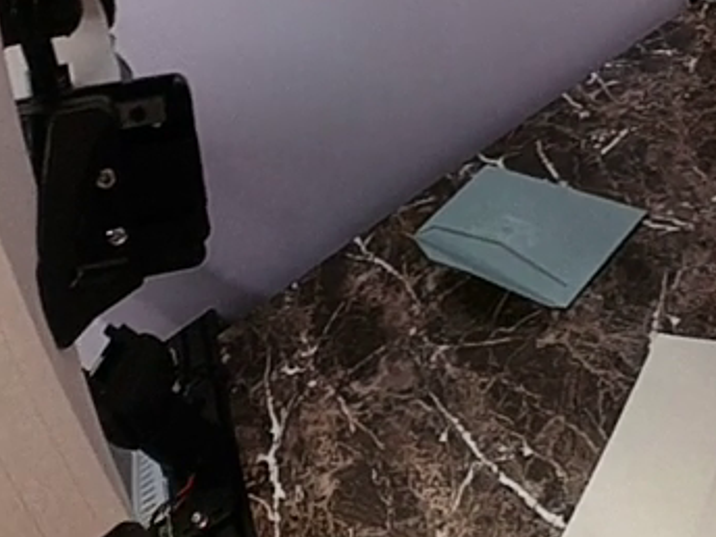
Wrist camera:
pixel (334, 307) depth estimate (millimeters): 705
how much farther pixel (479, 192) is than pixel (396, 490) (millimeters): 198
pixel (571, 331) depth estimate (millimeters): 519
Euclidean distance pixel (479, 192) to pixel (334, 307) (millimeters): 184
distant one of pixel (259, 100), pixel (65, 184): pixel (259, 100)
